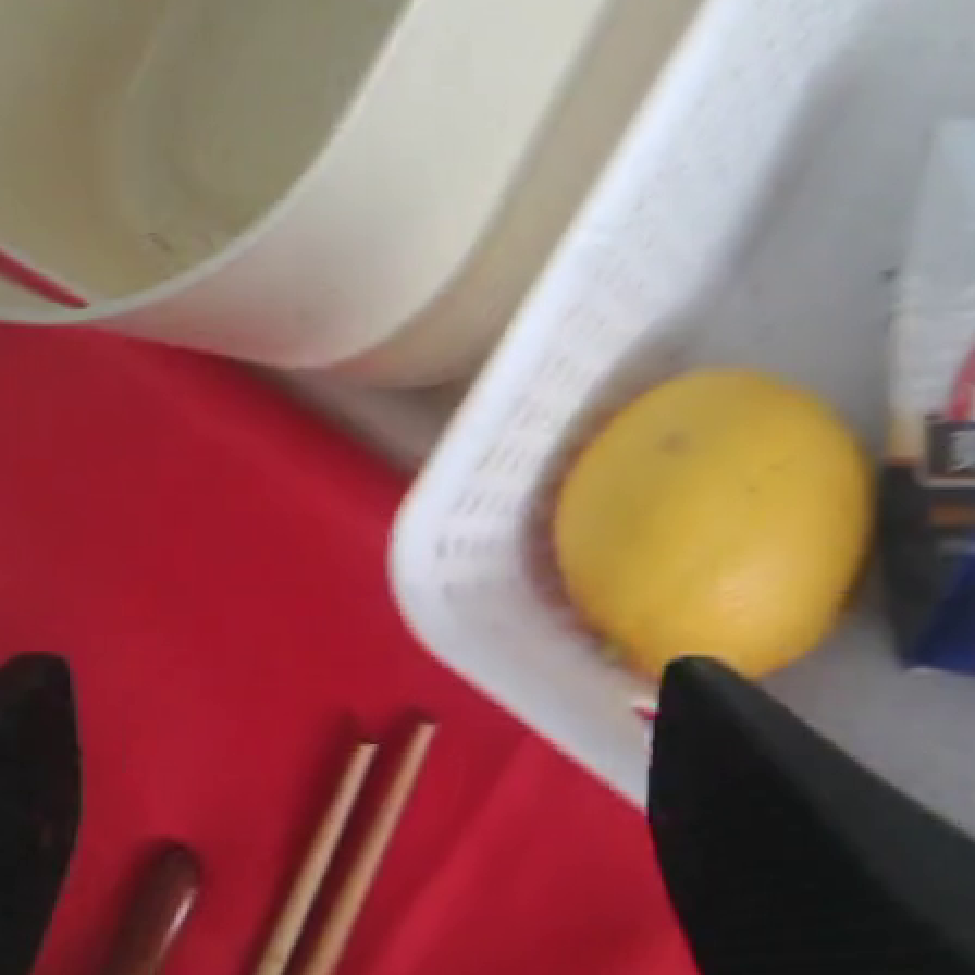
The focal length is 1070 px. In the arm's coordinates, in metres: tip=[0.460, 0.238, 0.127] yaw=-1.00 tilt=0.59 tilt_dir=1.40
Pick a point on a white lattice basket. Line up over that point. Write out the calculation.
White lattice basket: at (741, 231)
Spot straight below the gripper: (583, 626)
Gap right in the picture ~ 0.023 m
Gap up in the picture ~ 0.084 m
Picture right, in the arm's axes = (cos(yaw), sin(yaw)) = (cos(-1.00), sin(-1.00)) = (0.540, -0.841)
Picture up, in the arm's axes = (-sin(yaw), cos(yaw)) = (0.841, 0.540)
Move = gap right * picture right + gap up * picture up = 0.023 * (0.540, -0.841) + 0.084 * (0.841, 0.540) = (0.083, 0.026) m
Target = tip + move = (0.460, 0.238) + (0.083, 0.026) = (0.543, 0.264) m
Distance to move = sqrt(0.083**2 + 0.026**2) = 0.087 m
Already lined up (within 0.02 m)? 0.087 >= 0.02, so no
